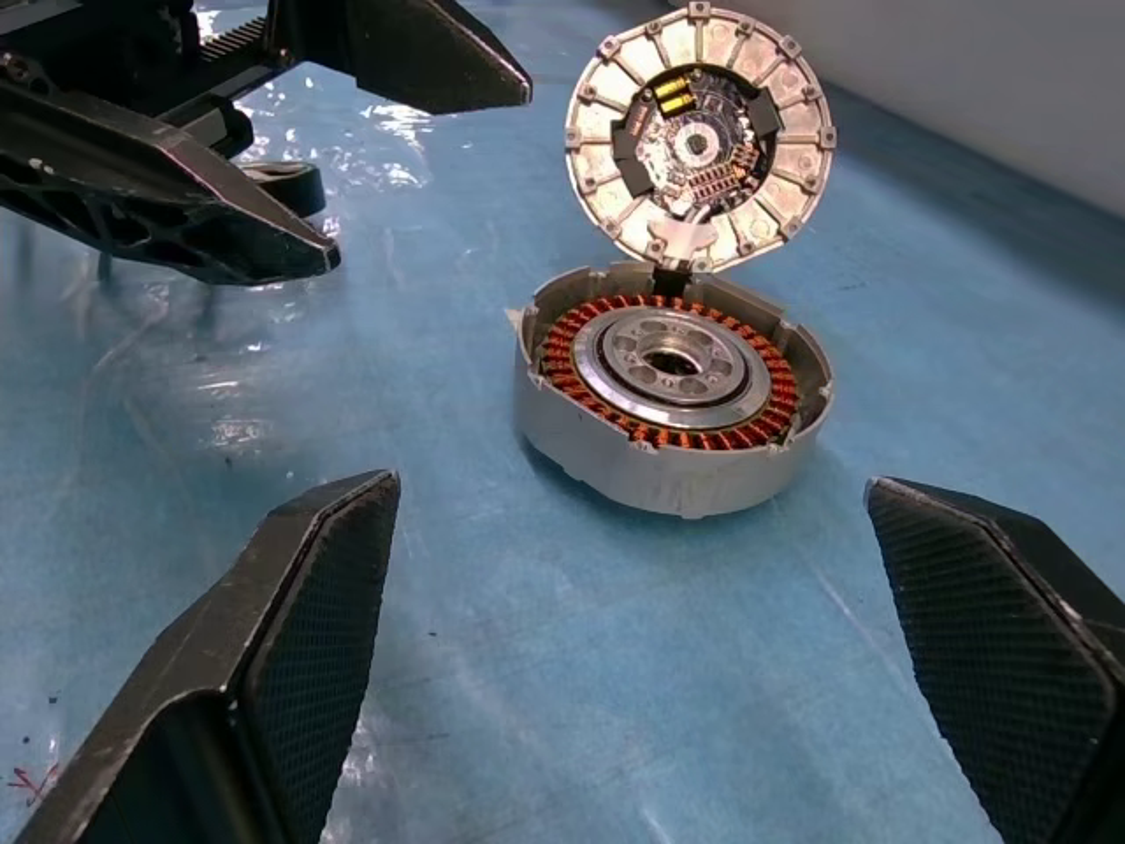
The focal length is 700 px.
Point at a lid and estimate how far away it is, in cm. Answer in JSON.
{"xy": [700, 132], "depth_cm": 23.9}
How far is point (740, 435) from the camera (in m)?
0.184
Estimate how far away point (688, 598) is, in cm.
17.7
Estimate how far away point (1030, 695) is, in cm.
6.8
